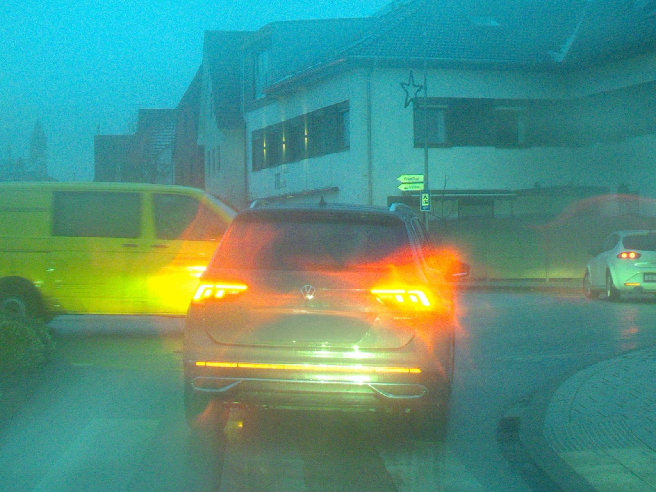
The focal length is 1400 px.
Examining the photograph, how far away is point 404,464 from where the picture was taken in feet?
29.1

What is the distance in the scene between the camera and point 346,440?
8.88m

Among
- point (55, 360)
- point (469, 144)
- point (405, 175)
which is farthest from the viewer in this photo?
point (469, 144)

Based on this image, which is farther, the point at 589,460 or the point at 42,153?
the point at 42,153

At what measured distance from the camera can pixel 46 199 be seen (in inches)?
700

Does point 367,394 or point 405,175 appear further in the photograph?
point 405,175

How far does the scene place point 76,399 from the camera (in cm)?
1184

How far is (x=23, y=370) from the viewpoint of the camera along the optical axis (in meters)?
12.2

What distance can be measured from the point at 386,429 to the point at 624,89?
39.8 metres

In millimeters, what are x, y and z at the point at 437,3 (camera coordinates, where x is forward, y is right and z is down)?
(53015, 4136, -9070)

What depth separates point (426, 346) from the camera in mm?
8919

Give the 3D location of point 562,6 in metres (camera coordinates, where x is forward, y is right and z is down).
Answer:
(54.43, 9.06, -9.20)

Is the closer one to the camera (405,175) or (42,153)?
(42,153)

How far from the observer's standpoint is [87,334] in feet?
57.9

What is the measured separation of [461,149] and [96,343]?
32510 millimetres

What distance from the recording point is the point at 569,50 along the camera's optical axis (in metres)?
50.2

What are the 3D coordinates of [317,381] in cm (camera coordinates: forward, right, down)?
(881, -7, 84)

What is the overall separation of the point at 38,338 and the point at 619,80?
3779 centimetres

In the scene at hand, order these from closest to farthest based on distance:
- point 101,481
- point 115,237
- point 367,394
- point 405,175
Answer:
point 101,481 → point 367,394 → point 115,237 → point 405,175

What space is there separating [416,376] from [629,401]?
3317 millimetres

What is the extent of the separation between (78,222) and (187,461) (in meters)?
9.23

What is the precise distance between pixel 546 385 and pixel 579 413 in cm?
264

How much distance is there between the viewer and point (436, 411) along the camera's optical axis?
8.82 meters
